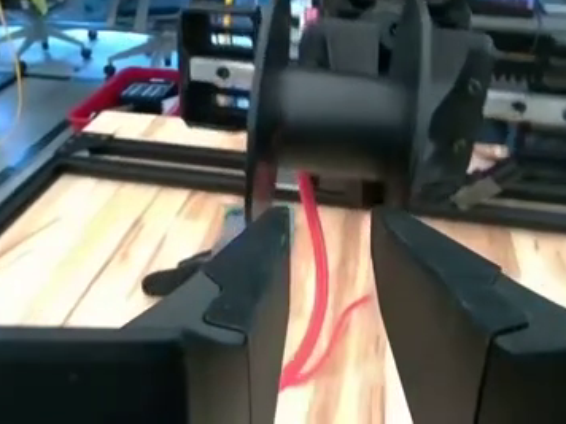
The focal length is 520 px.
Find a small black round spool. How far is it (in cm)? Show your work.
Position in the image: (334, 124)
Endpoints: (249, 100), (417, 113)
Size in pixels = √((417 − 249)² + (113 − 100)²) = 169 px
Actual size ≈ 4.4 cm
Depth = focal length × actual size ÷ size in pixels = 520 × 4.4 ÷ 169 = 13.5 cm
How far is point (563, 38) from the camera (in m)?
0.193
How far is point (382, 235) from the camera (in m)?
0.096
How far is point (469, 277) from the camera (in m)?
0.072
